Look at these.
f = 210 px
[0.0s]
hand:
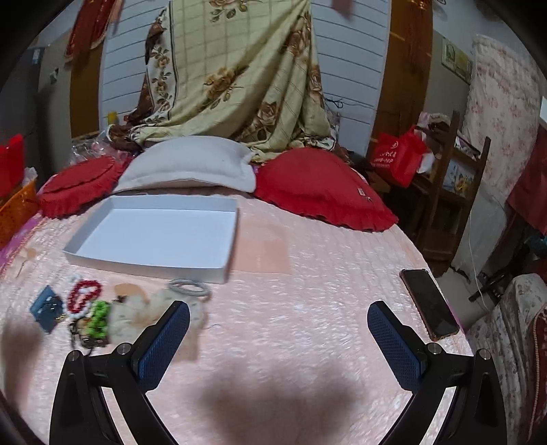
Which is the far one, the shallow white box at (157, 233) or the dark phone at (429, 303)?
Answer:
The shallow white box.
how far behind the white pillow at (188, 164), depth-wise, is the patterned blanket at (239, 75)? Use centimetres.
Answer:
29.1 cm.
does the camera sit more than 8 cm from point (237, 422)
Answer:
Yes.
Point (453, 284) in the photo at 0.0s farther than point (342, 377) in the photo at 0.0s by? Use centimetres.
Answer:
82.2 cm.
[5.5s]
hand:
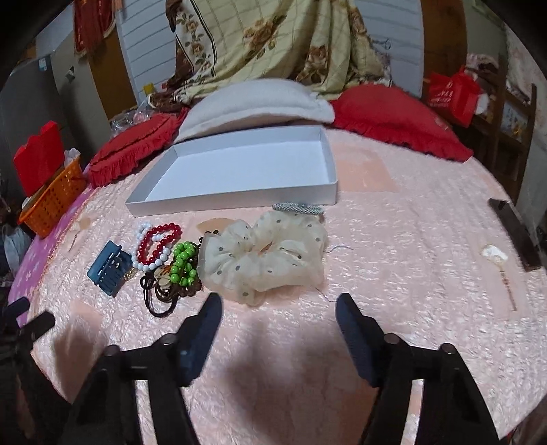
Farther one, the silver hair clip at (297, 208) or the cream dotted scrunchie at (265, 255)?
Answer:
The silver hair clip.
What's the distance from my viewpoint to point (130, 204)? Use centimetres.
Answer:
28.7 cm.
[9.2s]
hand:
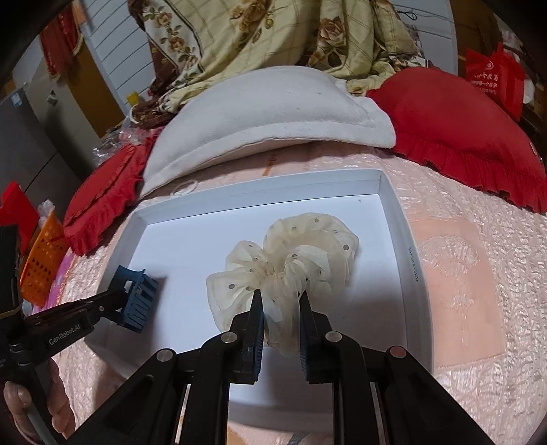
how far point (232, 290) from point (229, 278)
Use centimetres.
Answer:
1.0 cm.
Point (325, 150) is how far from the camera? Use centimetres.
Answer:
26.4 cm.
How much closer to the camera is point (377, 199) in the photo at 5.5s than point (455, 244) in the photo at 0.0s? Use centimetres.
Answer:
66.8 cm.
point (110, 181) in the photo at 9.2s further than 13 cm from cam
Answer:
Yes.
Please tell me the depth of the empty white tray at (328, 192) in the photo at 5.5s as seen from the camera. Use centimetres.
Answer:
24.9 cm.
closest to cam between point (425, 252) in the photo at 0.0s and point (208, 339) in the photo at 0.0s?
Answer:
Point (208, 339) in the photo at 0.0s.
